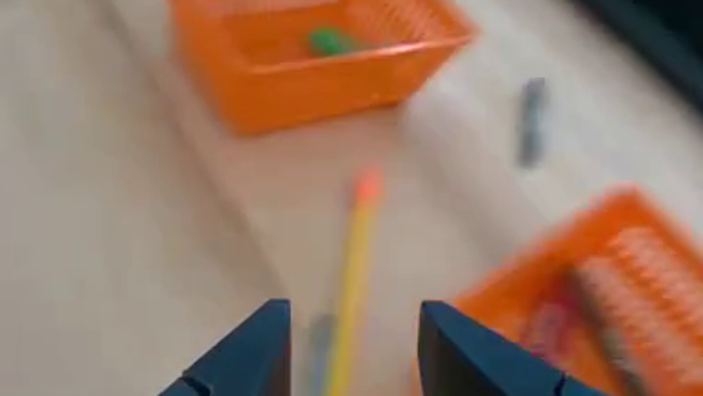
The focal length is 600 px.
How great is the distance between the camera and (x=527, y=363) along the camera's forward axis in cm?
8.1

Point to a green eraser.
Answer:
[328,43]

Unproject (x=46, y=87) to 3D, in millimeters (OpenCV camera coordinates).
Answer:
(-155, -56, 295)

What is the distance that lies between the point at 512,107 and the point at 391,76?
0.399 ft

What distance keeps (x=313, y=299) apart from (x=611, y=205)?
147mm

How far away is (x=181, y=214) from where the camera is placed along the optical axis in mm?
275

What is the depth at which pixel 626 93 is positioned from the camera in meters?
0.483

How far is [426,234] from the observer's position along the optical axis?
319 mm

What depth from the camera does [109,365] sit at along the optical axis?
0.222 meters

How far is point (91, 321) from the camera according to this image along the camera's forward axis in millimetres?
230

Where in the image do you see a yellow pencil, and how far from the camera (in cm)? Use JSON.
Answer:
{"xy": [339, 328], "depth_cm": 26.4}

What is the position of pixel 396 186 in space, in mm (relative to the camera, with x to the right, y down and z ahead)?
(24, -6, 334)

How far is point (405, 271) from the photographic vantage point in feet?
0.982

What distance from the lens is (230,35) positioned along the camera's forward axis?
36.3 centimetres

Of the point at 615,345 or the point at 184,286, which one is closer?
the point at 184,286

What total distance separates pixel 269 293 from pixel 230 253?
0.026 metres

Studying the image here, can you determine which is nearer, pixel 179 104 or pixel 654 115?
pixel 179 104

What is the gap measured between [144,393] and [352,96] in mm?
191
